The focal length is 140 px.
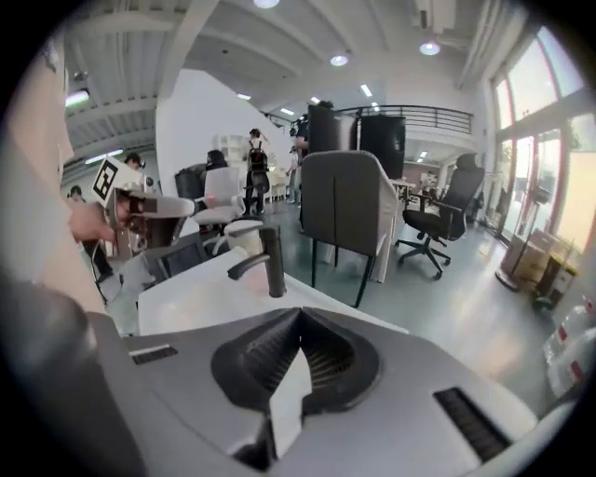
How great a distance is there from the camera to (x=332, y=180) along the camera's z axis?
51.0cm

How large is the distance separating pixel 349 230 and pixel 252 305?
1.517ft

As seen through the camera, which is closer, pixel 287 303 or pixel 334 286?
pixel 287 303

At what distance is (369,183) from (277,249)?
38.5 cm

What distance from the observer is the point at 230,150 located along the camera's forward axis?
2836mm

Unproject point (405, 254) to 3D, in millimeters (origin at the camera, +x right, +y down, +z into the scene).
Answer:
(1028, 158, 1197)

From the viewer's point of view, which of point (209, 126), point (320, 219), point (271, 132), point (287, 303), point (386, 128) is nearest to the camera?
point (287, 303)

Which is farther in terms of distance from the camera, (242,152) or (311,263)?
(242,152)

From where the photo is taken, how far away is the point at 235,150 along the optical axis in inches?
115.27

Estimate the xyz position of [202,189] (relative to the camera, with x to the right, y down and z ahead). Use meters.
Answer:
(-1.481, -0.737, 1.779)

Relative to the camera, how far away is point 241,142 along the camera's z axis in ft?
9.801

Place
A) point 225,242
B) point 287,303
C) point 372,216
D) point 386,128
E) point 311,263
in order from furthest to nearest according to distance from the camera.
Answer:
point 225,242 → point 311,263 → point 386,128 → point 372,216 → point 287,303

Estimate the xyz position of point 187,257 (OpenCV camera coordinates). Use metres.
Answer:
(-1.074, 0.177, 1.103)

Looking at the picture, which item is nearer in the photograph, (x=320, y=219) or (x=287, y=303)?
(x=287, y=303)

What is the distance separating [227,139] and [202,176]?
5.756 ft

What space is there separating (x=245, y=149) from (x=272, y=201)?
5.516 ft

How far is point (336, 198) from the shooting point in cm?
54.1

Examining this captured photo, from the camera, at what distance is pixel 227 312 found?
286 mm

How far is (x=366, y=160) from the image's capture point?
404 millimetres

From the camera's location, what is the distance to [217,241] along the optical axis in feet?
4.530

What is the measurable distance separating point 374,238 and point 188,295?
0.669 meters

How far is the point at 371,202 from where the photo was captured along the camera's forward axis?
467mm

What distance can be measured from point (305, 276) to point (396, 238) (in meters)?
1.359
